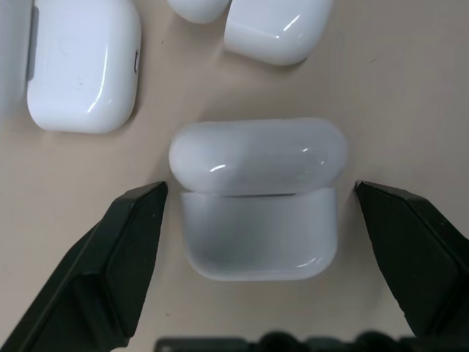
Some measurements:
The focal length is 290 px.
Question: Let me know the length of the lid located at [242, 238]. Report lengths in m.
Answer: It comes to about 0.045 meters.

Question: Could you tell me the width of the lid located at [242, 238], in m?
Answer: About 0.025 meters.

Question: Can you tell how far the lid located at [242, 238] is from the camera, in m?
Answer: 0.085 meters or so.

